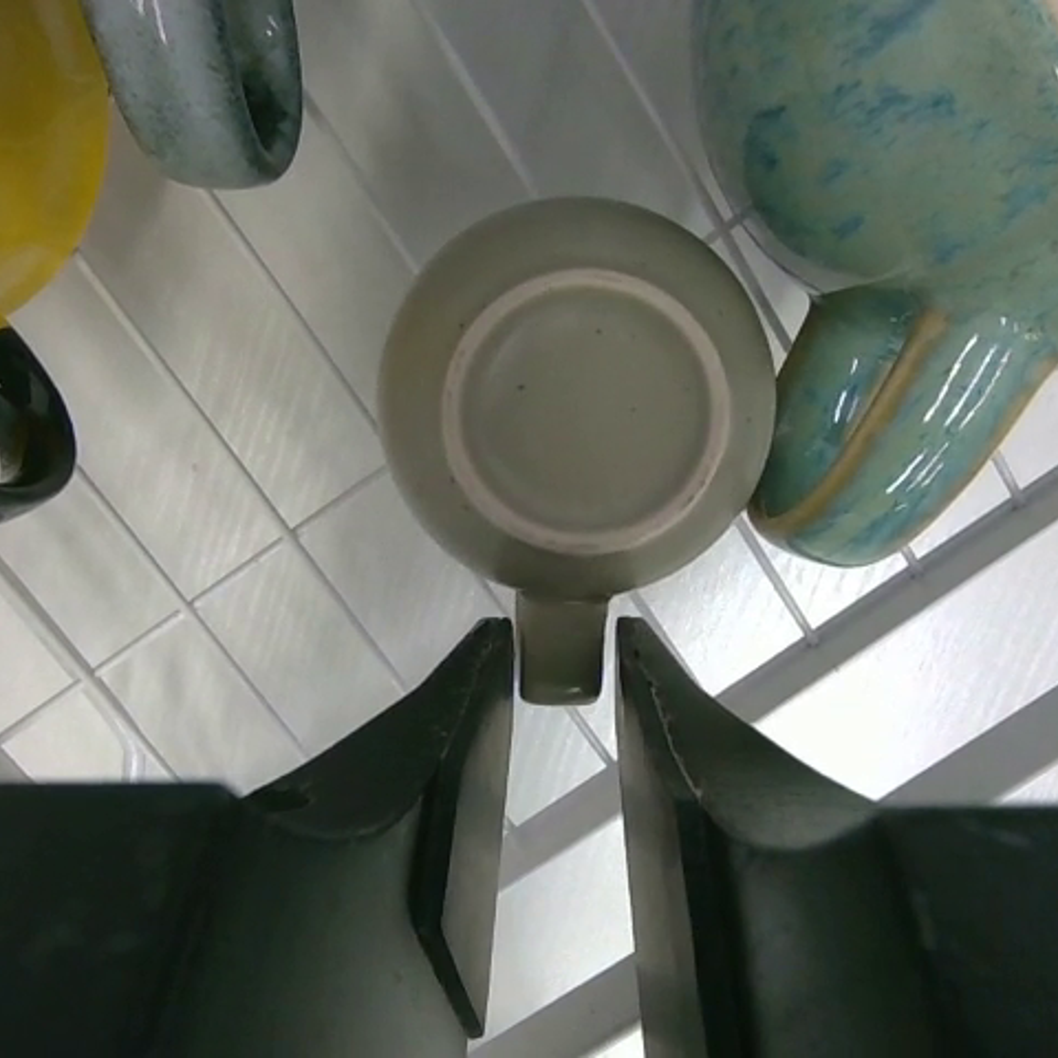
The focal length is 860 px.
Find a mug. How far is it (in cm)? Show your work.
Location: (576, 395)
Opposite edges: (475, 225), (676, 567)
Span in pixels = sqrt((676 - 475)^2 + (567 - 225)^2) = 397 px
Real span ≈ 5.7 cm
Distance from the camera = focal length * real span / span in pixels = 860 * 5.7 / 397 = 12.3 cm
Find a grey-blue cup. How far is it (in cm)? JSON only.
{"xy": [203, 71], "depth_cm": 10.3}
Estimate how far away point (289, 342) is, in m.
0.174
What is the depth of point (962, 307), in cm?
10.4
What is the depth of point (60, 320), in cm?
16.9
